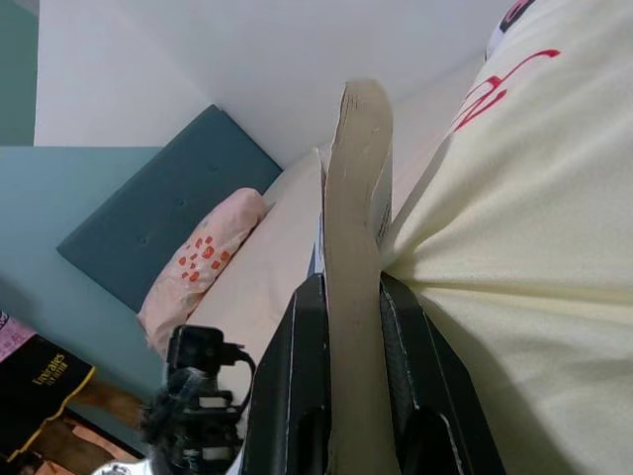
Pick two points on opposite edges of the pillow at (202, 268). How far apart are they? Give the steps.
Physical size ≈ 14.7 cm
Endpoints: (177, 250), (216, 278)
Size in the image = sqrt((216 - 177)^2 + (278 - 250)^2) = 48 px
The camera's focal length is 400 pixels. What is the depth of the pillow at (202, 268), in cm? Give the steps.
Distance = focal length * physical size / size in the image = 400 * 14.7 / 48 = 122.5 cm
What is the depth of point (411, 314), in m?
0.080
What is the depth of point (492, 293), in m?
0.096
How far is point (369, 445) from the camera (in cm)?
7.1
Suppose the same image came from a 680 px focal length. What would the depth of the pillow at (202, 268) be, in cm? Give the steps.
Distance = focal length * physical size / size in the image = 680 * 14.7 / 48 = 208.2 cm
